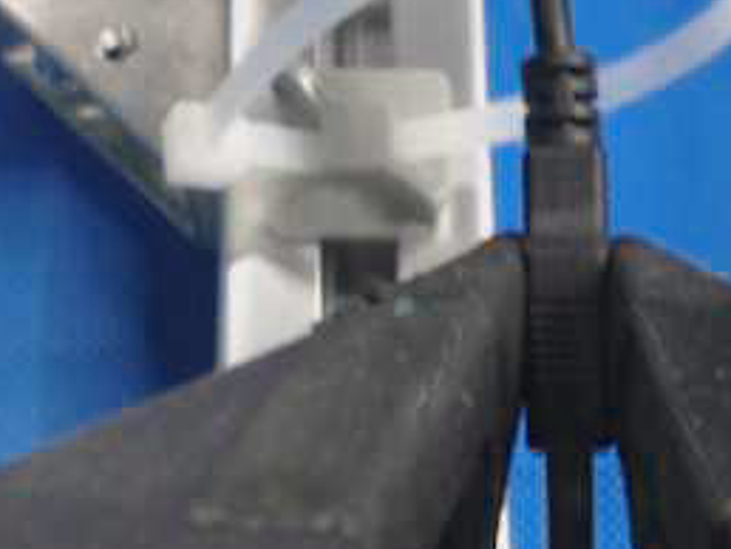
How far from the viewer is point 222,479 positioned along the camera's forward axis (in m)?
0.081

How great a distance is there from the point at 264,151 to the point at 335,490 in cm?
11.8

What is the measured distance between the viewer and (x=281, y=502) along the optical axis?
7.8cm

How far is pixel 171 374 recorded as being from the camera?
222 millimetres

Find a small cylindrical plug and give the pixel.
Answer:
(568, 326)

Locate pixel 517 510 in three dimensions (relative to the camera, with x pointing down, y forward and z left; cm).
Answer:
(2.8, 21.4, -1.8)

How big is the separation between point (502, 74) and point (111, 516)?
17.1cm

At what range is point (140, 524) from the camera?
0.244 ft

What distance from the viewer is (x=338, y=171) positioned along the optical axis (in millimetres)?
194

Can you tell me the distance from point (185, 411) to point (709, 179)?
0.154m

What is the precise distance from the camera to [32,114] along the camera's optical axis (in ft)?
0.778

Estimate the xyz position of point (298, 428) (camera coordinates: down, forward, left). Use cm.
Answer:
(0.8, 9.0, 0.3)

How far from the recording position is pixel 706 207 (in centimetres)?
23.4

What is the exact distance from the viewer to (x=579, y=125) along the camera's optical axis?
0.515 ft
